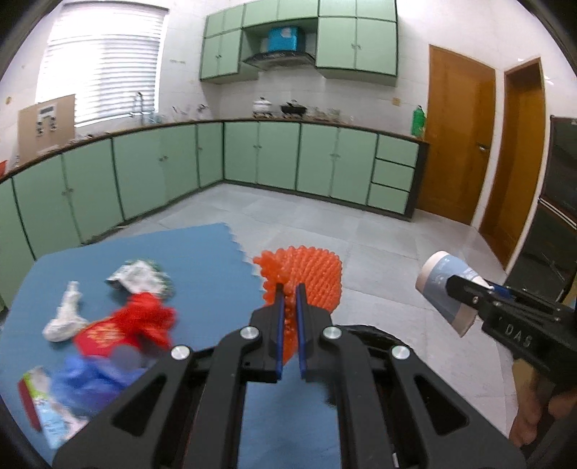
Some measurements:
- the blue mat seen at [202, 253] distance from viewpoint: 0.4 m.
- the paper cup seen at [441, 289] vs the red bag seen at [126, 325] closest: The paper cup.
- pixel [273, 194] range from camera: 2.3 m.
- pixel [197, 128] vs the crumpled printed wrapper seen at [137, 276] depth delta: 1.7 m.
